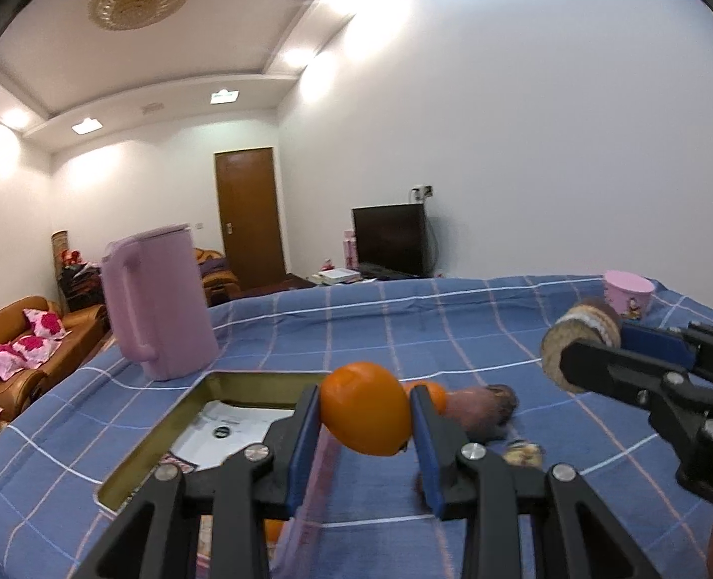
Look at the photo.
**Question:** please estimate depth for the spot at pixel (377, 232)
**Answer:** Roughly 81.9 inches from the viewpoint.

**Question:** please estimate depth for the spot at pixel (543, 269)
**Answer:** Roughly 46.9 inches from the viewpoint.

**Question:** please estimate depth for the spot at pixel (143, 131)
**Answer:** Roughly 123.7 inches from the viewpoint.

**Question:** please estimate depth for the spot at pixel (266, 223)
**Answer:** Roughly 170.9 inches from the viewpoint.

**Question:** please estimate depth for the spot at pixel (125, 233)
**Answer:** Roughly 128.2 inches from the viewpoint.

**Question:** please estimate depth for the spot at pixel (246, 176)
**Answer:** Roughly 160.2 inches from the viewpoint.

